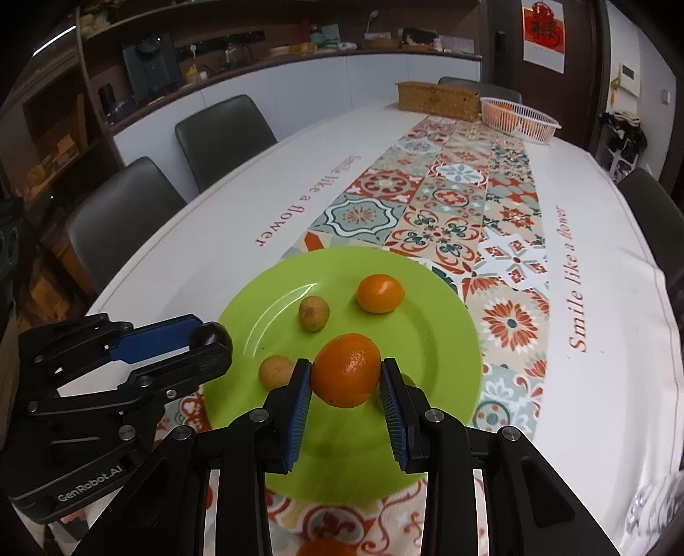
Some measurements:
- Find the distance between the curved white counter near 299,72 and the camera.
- 100.8 centimetres
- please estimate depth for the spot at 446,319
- 19.8 centimetres
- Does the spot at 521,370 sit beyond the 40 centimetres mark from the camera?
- no
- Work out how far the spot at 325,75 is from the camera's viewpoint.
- 117.8 centimetres
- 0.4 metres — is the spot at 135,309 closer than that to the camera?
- yes
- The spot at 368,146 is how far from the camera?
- 47.8 centimetres
